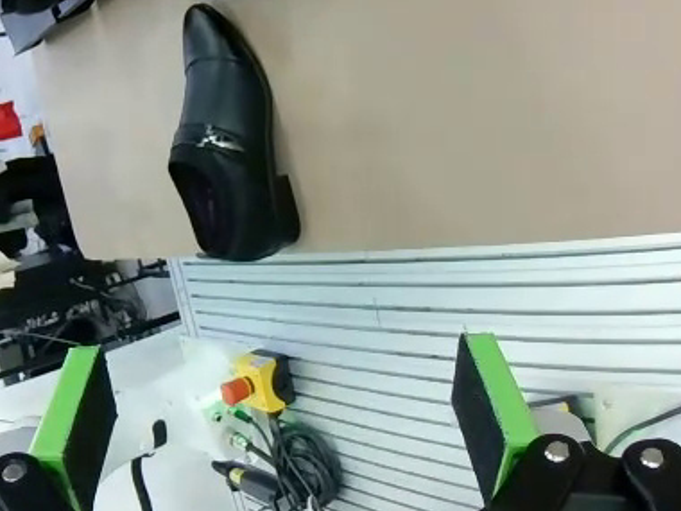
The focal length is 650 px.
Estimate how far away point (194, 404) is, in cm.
100.4
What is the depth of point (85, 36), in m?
0.96
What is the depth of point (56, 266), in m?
3.26
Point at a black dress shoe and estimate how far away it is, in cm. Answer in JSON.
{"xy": [223, 160], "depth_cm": 62.5}
